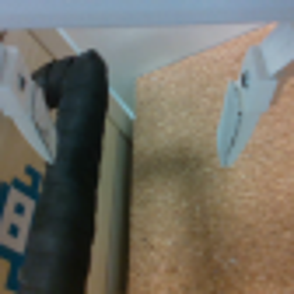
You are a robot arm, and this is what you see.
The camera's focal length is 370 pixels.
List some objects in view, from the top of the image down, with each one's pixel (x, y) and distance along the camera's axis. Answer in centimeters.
1. cork board: [201, 225], 31.9 cm
2. black wrapped handle: [57, 250], 17.0 cm

